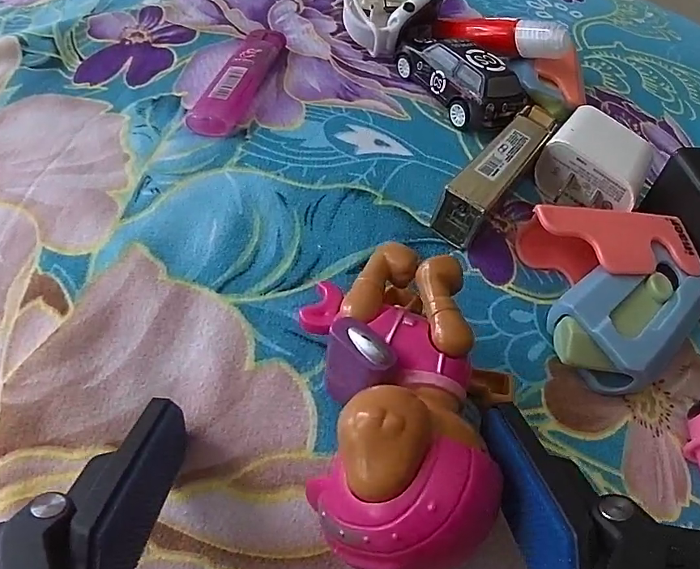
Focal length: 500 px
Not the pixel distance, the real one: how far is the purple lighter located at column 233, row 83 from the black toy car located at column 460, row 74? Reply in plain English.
Close to 9.5 centimeters.
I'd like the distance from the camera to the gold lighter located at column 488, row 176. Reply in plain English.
That's 15.5 centimeters.
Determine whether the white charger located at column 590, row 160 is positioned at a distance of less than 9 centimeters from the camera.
no
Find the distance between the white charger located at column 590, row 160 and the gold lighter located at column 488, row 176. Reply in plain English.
The distance is about 4.7 centimeters.
